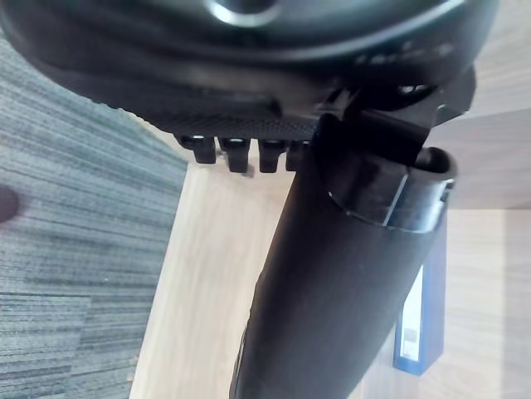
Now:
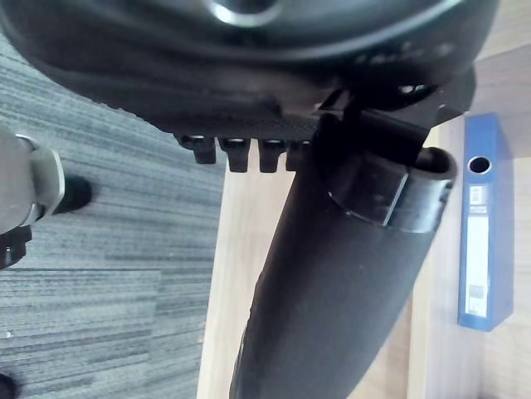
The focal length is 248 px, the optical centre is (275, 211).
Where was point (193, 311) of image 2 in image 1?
[125, 345]
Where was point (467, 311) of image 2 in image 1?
[402, 354]
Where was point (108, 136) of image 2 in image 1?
[49, 145]
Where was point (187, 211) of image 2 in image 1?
[131, 232]
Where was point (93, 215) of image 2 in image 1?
[17, 231]
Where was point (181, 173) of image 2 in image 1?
[130, 191]
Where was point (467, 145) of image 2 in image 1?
hidden
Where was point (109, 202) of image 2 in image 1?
[39, 217]
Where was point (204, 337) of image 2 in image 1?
[134, 375]
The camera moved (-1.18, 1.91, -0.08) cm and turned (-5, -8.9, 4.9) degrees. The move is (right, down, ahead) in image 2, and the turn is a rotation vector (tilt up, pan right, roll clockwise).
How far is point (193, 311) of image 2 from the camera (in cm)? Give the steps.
Same point in image 1: (125, 345)
Lens distortion: small
Without the rotation = (125, 345) rotated by (5, 8.9, -4.9) degrees = (188, 319)
Shift in y = 319 − 311 = 8 px, too small to triangulate
Depth ≈ 57.5 cm
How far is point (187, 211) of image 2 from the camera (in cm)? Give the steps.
Same point in image 1: (131, 232)
Lens distortion: small
Without the rotation = (131, 232) rotated by (5, 8.9, -4.9) degrees = (180, 219)
Shift in y = 219 − 211 = 8 px, too small to triangulate
Depth ≈ 56.7 cm
